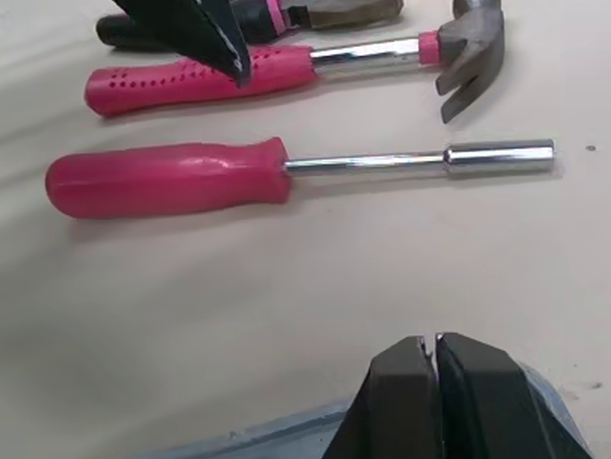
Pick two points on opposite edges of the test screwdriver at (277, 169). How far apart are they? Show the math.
Physical size ≈ 18.5 cm
Edges: (47, 191), (552, 145)
Size in the image = √((552 − 47)² + (191 − 145)²) = 507 px
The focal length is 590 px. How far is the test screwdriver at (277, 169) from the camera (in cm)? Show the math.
Distance = focal length × physical size / size in the image = 590 × 18.5 / 507 = 21.5 cm
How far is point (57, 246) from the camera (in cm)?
23.3
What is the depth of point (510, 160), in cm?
20.4
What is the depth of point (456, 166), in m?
0.206
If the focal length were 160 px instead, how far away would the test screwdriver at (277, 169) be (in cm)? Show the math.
Distance = focal length × physical size / size in the image = 160 × 18.5 / 507 = 5.8 cm
